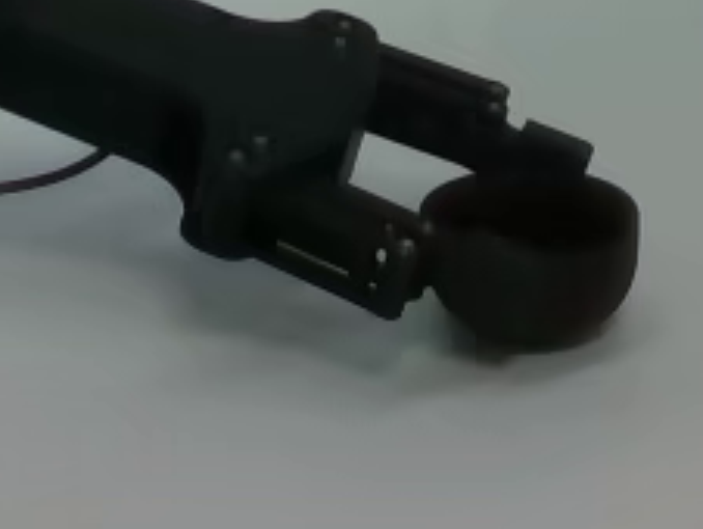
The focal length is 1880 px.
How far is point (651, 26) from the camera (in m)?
0.662
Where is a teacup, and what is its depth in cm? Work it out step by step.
Pixel: (533, 266)
Opposite edges: (427, 262), (636, 262)
Apparent size = 636 - 427 = 209 px
True size ≈ 5.0 cm
Depth = focal length · true size / apparent size = 1880 · 5.0 / 209 = 45.0 cm
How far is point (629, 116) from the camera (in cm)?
58.2
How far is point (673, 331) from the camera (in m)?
0.451
